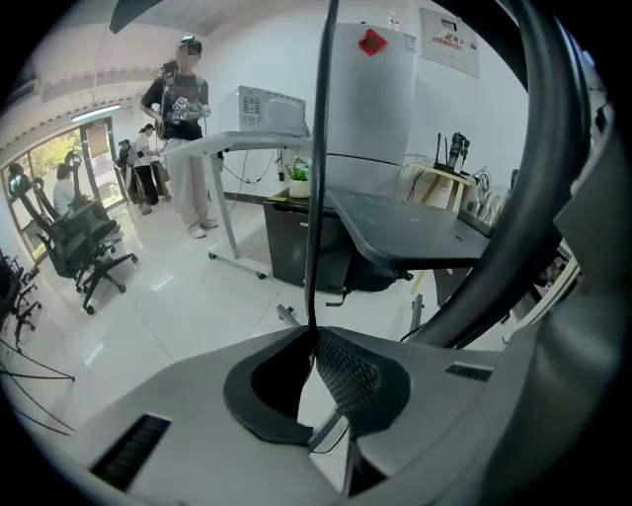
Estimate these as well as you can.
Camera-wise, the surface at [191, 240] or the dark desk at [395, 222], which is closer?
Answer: the dark desk at [395, 222]
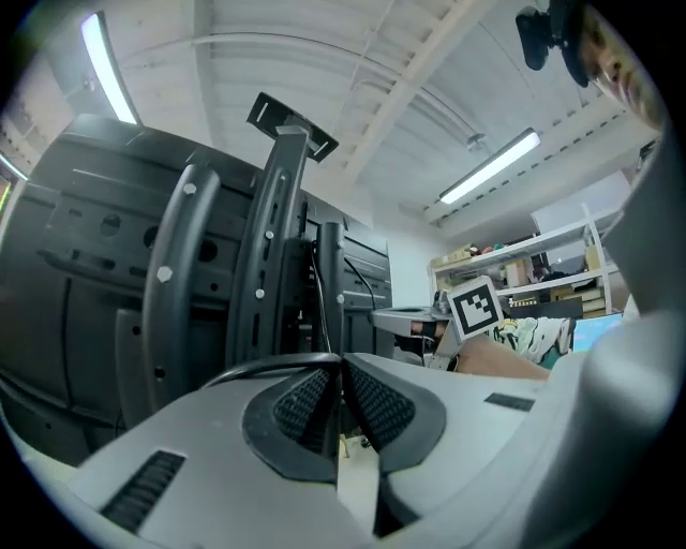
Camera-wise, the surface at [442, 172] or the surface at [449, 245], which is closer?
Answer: the surface at [442, 172]
